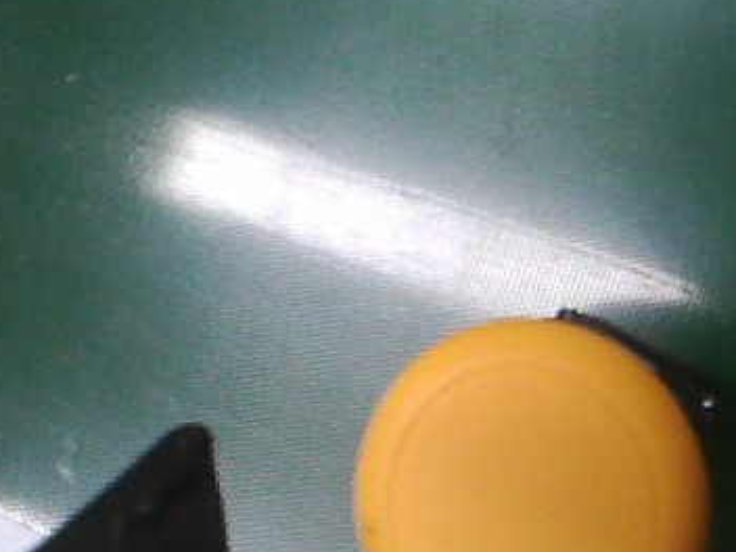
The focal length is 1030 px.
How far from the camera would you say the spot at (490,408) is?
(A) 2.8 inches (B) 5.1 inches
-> B
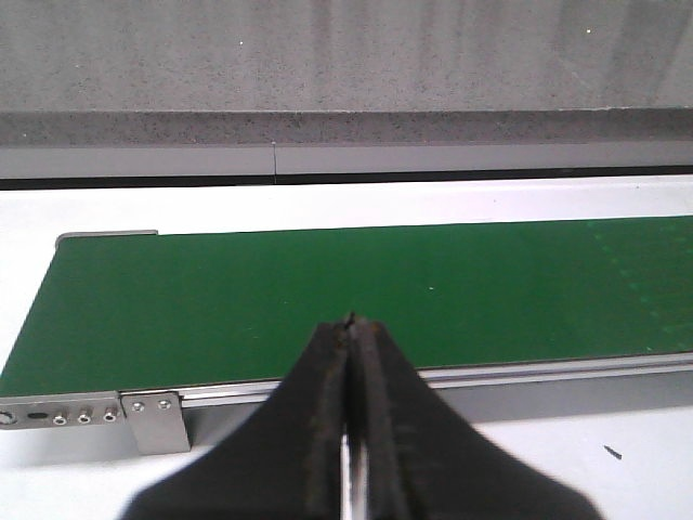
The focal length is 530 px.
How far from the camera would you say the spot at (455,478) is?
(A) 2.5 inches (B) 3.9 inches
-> A
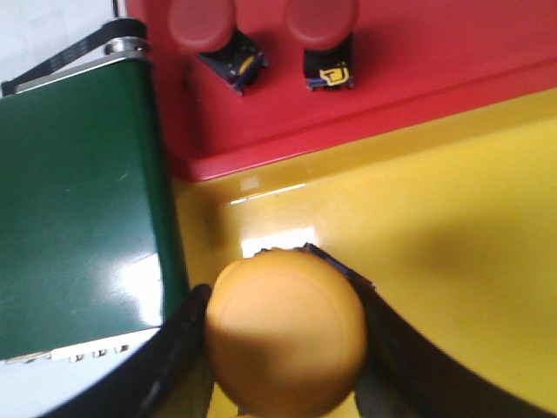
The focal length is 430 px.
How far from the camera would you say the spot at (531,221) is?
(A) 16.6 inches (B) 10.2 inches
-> B
